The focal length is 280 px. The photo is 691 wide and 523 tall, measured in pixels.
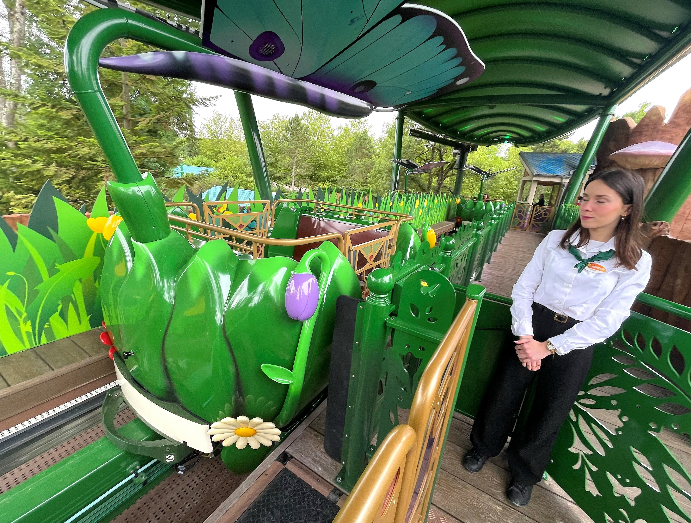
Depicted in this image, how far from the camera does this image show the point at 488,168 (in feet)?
77.2

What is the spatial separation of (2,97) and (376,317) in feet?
31.7

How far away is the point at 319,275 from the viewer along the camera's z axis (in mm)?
1323

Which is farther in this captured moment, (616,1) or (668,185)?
(616,1)

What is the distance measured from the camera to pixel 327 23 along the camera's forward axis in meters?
2.41

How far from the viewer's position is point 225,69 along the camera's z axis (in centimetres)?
311

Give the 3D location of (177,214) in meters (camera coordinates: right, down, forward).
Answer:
(-1.37, -0.38, 2.31)

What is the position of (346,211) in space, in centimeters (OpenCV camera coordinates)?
(1, -91, 513)

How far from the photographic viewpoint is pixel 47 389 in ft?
5.83

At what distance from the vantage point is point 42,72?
6355 millimetres

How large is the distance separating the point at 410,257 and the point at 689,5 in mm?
3949

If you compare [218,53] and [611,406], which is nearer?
[611,406]

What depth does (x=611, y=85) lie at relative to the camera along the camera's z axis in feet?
16.0

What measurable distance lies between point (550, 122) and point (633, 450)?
29.9 feet

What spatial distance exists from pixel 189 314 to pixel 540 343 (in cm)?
148

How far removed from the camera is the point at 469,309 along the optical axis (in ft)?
2.80

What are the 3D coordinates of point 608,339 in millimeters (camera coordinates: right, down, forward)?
(1102, 326, 1188)

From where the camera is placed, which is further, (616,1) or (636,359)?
(616,1)

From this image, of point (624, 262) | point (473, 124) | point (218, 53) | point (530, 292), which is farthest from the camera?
point (473, 124)

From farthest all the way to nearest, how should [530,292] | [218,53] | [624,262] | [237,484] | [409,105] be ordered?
[409,105]
[218,53]
[237,484]
[530,292]
[624,262]

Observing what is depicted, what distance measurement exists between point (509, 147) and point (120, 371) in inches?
1308

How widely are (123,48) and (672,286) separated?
10275 mm

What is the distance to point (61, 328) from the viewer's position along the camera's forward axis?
2.16 m
